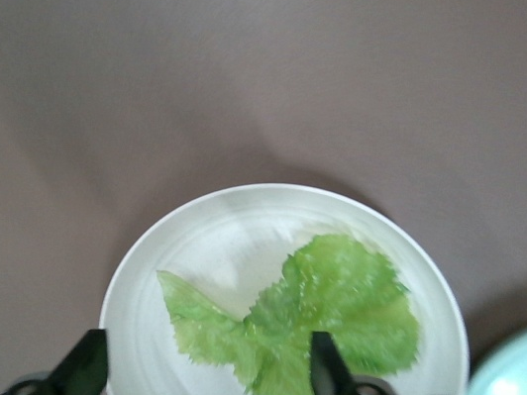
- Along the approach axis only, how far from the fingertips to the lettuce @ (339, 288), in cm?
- 6.9 centimetres
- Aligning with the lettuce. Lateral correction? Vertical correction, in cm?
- Right: 7.4 centimetres, then up: 0.9 centimetres
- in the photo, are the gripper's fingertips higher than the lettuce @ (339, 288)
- No
